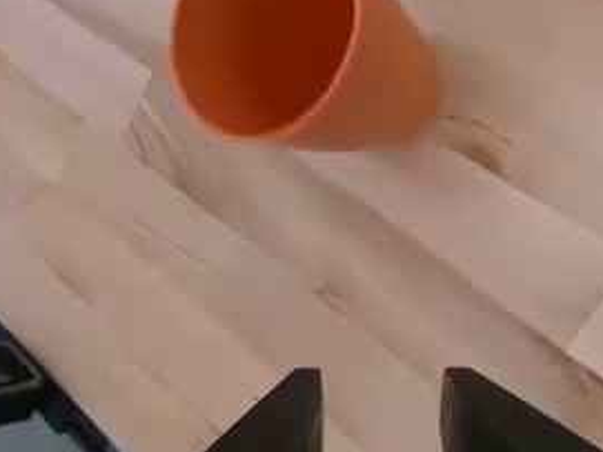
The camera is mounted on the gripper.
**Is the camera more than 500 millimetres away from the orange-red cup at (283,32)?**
no

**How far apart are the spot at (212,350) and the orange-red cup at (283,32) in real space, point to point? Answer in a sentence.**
Taking depth into account, the spot at (212,350) and the orange-red cup at (283,32) are 170 millimetres apart.

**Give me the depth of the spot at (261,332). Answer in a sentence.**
From where the picture was taken, the spot at (261,332) is about 367 millimetres away.

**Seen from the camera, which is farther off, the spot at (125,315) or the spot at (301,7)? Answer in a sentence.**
Of the two, the spot at (125,315) and the spot at (301,7), the farther is the spot at (125,315).

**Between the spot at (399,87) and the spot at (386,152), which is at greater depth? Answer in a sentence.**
Measured from the camera, the farther of the spot at (399,87) and the spot at (386,152) is the spot at (386,152).

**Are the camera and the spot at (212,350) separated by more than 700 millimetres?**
no

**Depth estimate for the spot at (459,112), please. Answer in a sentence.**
Relative to the camera, the spot at (459,112) sits at a depth of 318 millimetres.

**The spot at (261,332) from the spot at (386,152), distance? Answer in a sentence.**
As the crow flies, the spot at (261,332) to the spot at (386,152) is 111 millimetres.

